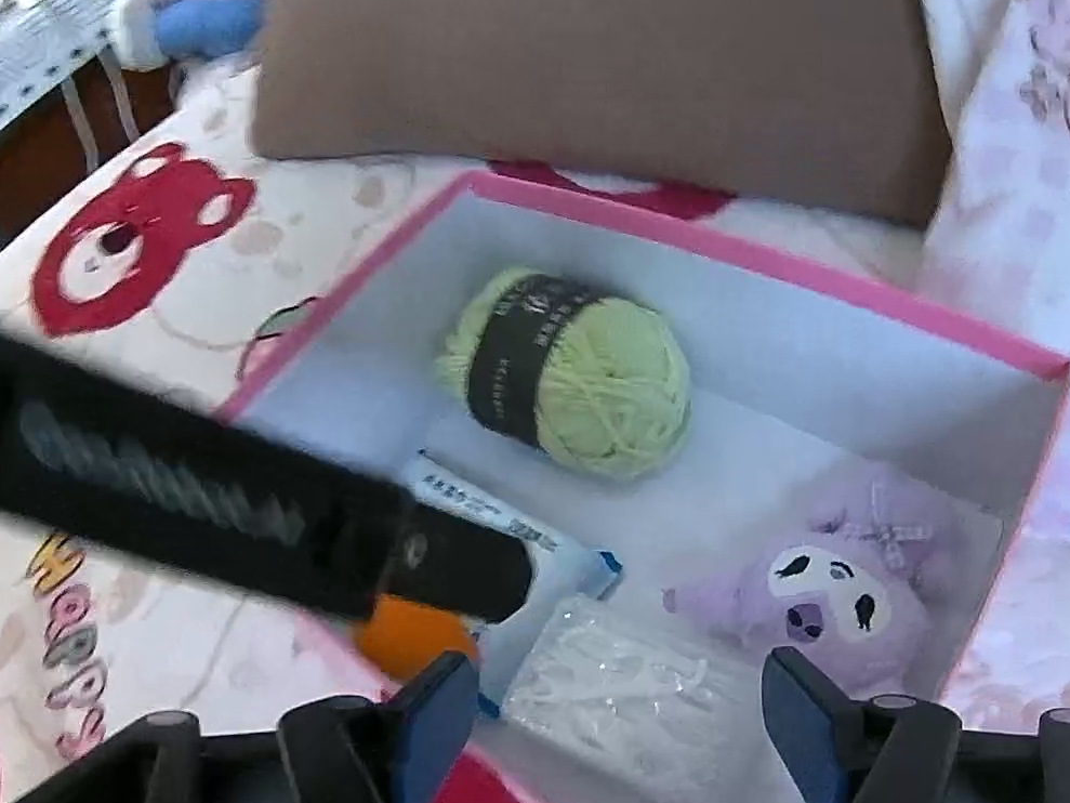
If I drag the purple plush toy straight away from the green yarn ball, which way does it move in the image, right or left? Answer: right
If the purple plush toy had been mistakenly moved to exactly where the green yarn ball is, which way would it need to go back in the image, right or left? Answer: right
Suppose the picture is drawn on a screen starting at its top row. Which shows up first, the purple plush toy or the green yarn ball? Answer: the green yarn ball
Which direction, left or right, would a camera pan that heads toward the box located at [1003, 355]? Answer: right
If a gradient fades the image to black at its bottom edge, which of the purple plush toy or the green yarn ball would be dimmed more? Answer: the purple plush toy
